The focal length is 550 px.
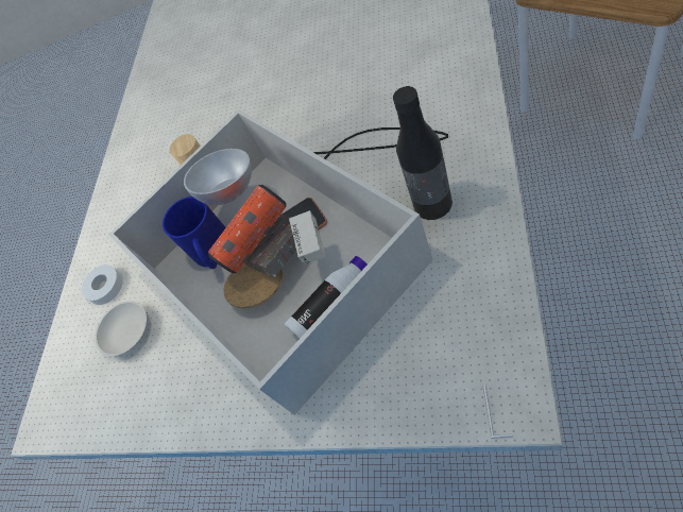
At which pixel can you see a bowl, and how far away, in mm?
(120, 328), 916 mm

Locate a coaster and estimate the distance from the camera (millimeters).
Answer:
[251,287], 851 millimeters

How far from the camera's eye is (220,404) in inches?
31.31

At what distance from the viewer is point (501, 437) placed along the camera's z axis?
663 mm

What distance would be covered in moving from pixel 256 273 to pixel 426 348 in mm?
295

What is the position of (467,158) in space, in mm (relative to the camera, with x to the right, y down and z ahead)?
(202, -156, 890)

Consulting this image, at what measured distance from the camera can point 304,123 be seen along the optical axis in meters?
1.042

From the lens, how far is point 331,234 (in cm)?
88.9

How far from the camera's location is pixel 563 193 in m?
1.779

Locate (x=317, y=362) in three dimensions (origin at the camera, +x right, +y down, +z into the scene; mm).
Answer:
(-32, 141, 724)

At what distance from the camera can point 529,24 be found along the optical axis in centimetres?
219.8

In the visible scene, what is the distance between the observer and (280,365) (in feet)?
2.177

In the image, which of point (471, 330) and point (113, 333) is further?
point (113, 333)

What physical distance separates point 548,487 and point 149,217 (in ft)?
3.789

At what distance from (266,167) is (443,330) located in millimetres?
462

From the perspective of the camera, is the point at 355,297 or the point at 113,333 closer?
the point at 355,297

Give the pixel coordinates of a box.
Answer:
(273, 249)

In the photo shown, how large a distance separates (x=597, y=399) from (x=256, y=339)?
3.401 ft

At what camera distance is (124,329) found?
912 millimetres

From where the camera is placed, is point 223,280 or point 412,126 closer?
point 412,126
